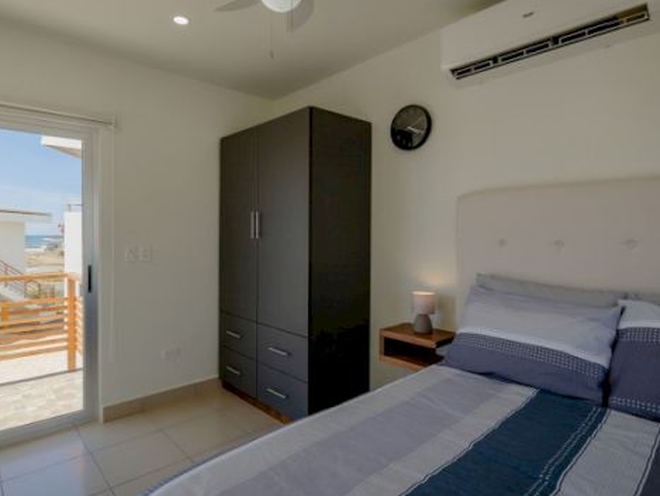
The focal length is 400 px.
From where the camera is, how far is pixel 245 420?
2718mm

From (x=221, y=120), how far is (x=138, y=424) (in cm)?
234

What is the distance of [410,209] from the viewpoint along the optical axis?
104 inches

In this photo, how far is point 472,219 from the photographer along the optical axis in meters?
2.27

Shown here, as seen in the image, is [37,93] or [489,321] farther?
[37,93]

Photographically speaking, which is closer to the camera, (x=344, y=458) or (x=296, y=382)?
(x=344, y=458)

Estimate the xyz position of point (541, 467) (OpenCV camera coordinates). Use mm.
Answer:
(553, 577, 1109)

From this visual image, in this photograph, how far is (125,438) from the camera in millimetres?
2401

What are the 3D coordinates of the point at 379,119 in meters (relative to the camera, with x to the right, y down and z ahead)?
(0.34, -0.90, 2.79)

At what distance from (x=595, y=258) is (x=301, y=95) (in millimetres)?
2416

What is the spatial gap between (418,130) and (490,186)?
589mm

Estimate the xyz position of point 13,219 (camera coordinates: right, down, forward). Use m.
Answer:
(-1.97, -0.18, 2.31)

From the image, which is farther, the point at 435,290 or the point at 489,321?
the point at 435,290

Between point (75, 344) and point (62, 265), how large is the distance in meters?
0.56

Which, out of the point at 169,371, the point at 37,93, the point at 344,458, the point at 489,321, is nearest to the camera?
the point at 344,458

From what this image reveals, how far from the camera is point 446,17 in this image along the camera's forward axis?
89.8 inches

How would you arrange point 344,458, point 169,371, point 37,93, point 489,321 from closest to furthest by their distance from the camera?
point 344,458 < point 489,321 < point 37,93 < point 169,371

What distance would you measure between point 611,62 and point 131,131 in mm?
2797

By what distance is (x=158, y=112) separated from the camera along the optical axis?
281cm

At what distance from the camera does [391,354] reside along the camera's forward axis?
2416mm

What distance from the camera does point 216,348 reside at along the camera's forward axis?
3225mm

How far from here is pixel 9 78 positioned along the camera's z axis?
217cm

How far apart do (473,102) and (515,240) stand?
2.78 feet
